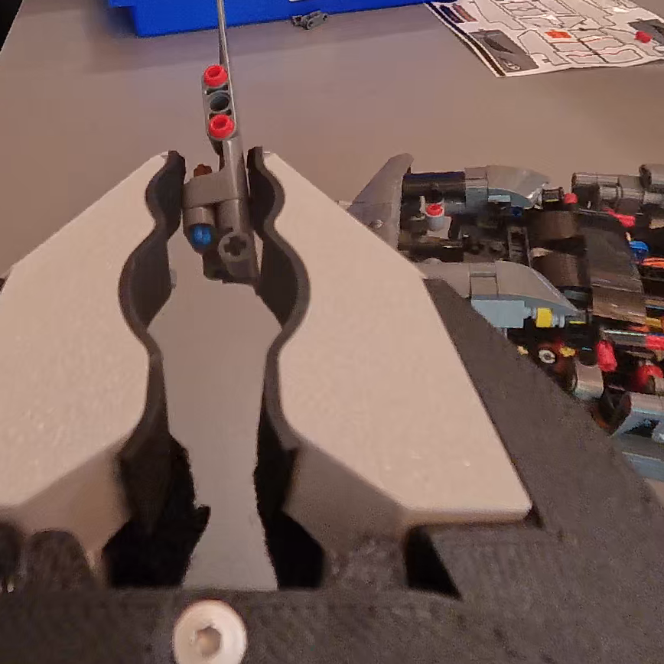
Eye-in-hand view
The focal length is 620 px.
(1) Which lies at the greater depth: the point at (542,131) or the point at (620,435)?
Solution: Of the point at (542,131) and the point at (620,435), the more remote from the camera is the point at (542,131).
(2) Depth to the point at (387,625), please.
Solution: The point at (387,625) is at a depth of 2.3 in.
(3) Estimate how far the point at (620,435) lies from the point at (387,625) in the physical scene.
Solution: Measured point to point, the point at (387,625) and the point at (620,435) are 7.6 in apart.
(4) Work out whether the point at (441,533) or the point at (587,69) is the more distant one.
Solution: Seen from the camera, of the point at (441,533) and the point at (587,69) the further one is the point at (587,69).
(5) I'm trying to tell which is farther from the camera, the point at (75,354) or the point at (275,457).
Solution: In this photo, of the point at (75,354) and the point at (275,457), the more distant one is the point at (275,457).
(6) distance from the point at (542,131) to the point at (275,457)?
Solution: Measured in 3D, the distance from the point at (542,131) to the point at (275,457) is 10.3 in.
